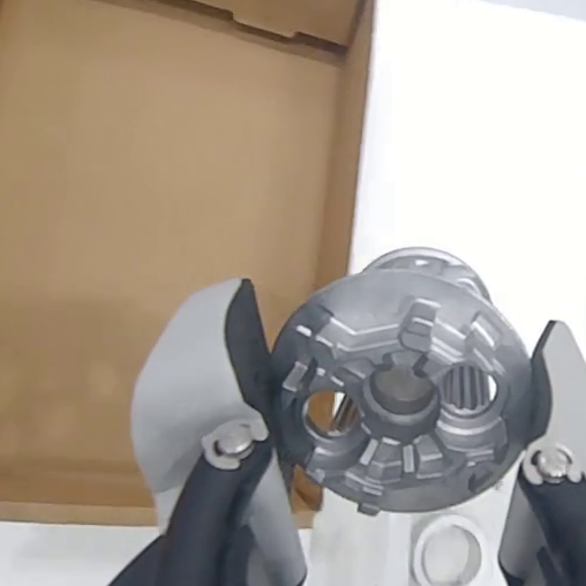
1. how wide the toothed metal hub @ (404, 398) is? Tell me briefly.
Around 5.6 cm, I'd say.
2. depth from camera for the toothed metal hub @ (404, 398)
Tell me briefly.
12.3 cm from the camera.
